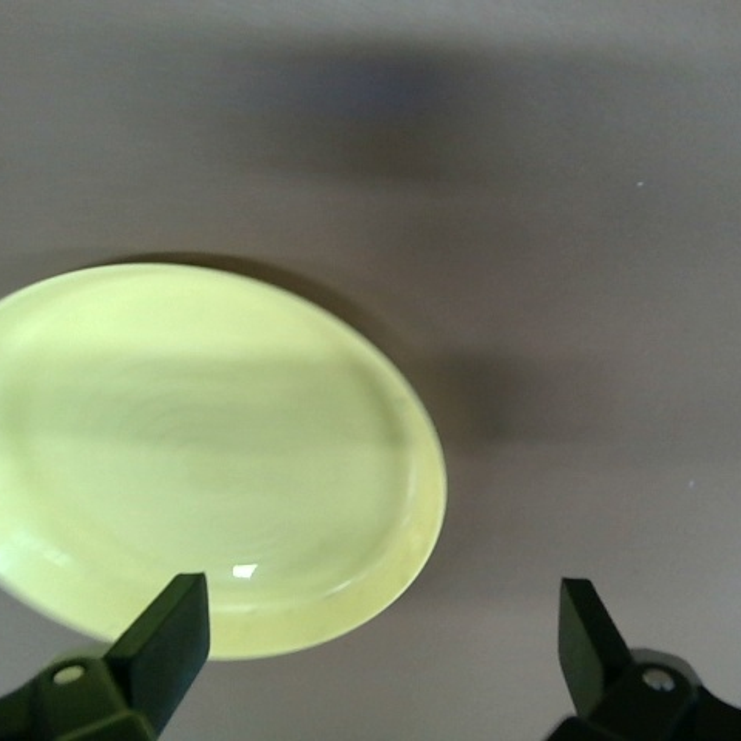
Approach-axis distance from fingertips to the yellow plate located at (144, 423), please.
about 6.8 centimeters
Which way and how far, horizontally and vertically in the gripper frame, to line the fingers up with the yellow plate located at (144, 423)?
left by 9.7 centimeters, up by 3.3 centimeters
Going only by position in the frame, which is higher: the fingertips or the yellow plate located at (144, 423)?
the yellow plate located at (144, 423)
